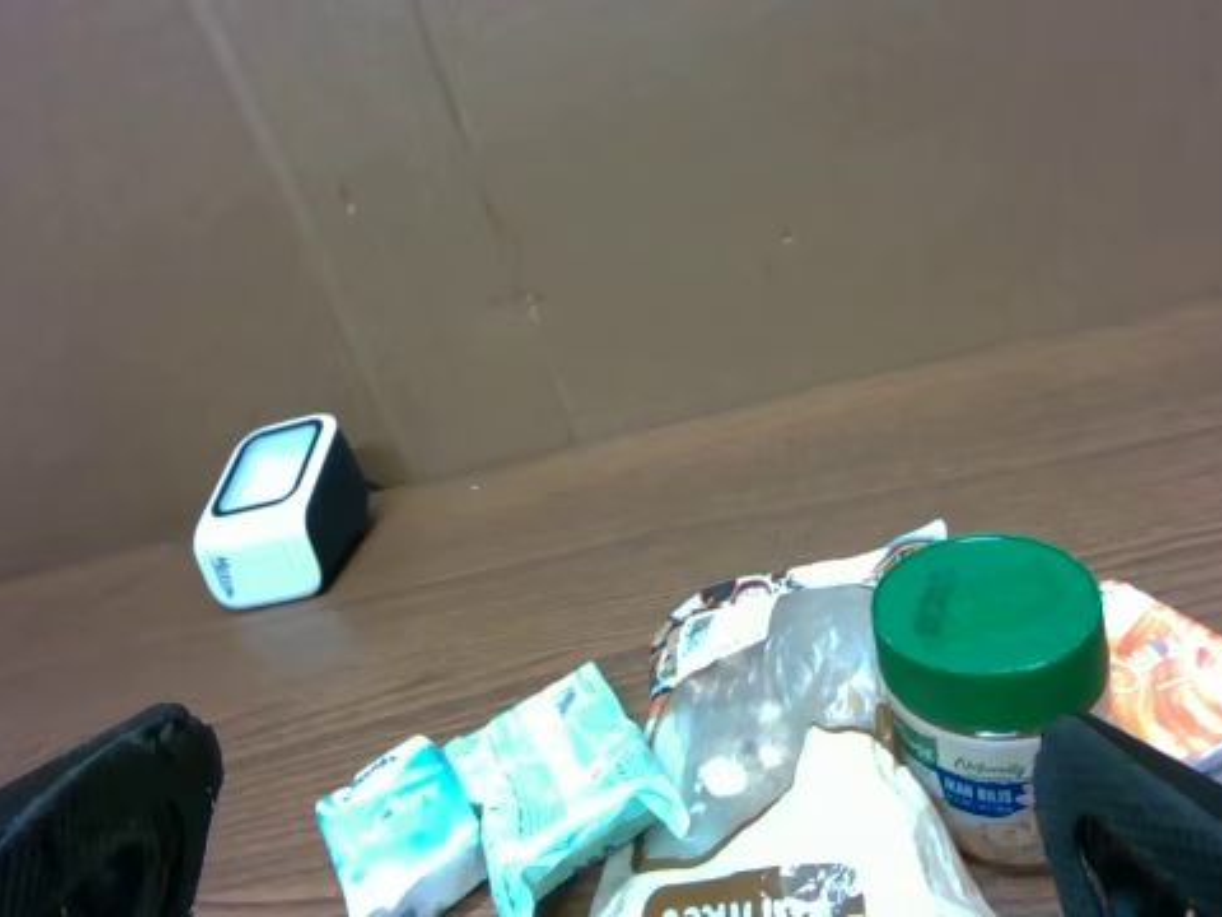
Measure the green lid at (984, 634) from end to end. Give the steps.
Real span: about 6.0 cm
Edges: (877, 634), (1103, 634)
Apparent span = 1103 - 877 = 226 px
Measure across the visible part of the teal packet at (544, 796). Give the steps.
Real span: about 6.6 cm
Edges: (482, 829), (644, 744)
Apparent span = sqrt((644 - 482)^2 + (829 - 744)^2) = 183 px
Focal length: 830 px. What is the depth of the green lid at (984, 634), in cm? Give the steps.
Depth = focal length * real span / apparent span = 830 * 6.0 / 226 = 22.0 cm
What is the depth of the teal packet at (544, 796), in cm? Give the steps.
Depth = focal length * real span / apparent span = 830 * 6.6 / 183 = 29.9 cm
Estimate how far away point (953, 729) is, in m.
0.234
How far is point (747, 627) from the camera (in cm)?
34.1
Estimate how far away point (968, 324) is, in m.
0.577
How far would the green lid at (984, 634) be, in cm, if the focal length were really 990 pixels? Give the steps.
Depth = focal length * real span / apparent span = 990 * 6.0 / 226 = 26.3 cm
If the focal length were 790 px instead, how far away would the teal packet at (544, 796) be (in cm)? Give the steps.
Depth = focal length * real span / apparent span = 790 * 6.6 / 183 = 28.5 cm
